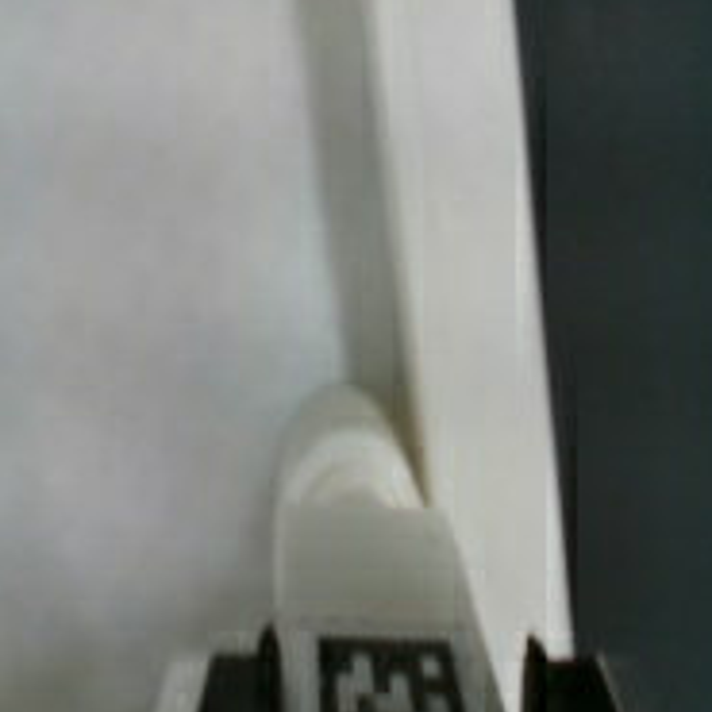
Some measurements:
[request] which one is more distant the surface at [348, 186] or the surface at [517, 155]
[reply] the surface at [348, 186]
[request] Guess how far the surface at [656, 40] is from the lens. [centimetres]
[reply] 15.1 cm
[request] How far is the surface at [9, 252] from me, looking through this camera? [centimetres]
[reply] 14.4 cm
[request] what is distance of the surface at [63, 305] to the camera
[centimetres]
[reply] 14.6 cm
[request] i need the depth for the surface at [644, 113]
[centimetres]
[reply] 15.3 cm
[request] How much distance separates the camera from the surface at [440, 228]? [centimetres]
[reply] 12.4 cm
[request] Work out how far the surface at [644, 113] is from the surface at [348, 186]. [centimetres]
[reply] 7.6 cm
